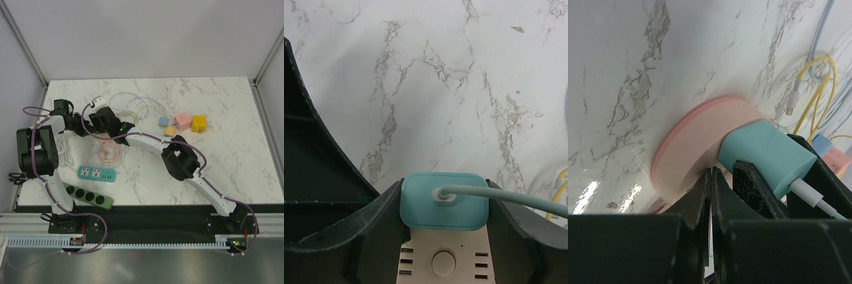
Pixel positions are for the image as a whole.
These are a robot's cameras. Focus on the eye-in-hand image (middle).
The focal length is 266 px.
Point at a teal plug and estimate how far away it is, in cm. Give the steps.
Pixel: (422, 208)
Endpoints: (401, 199), (488, 202)
Size in the image = sqrt((488 - 401)**2 + (202 - 199)**2) = 87 px
Real size ~ 4.2 cm
Depth = focal length * real size / size in the image = 266 * 4.2 / 87 = 12.8 cm
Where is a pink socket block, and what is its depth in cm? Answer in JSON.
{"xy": [445, 276], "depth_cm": 15.7}
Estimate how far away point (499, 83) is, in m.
0.222
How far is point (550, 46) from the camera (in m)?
0.230
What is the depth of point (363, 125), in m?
0.215
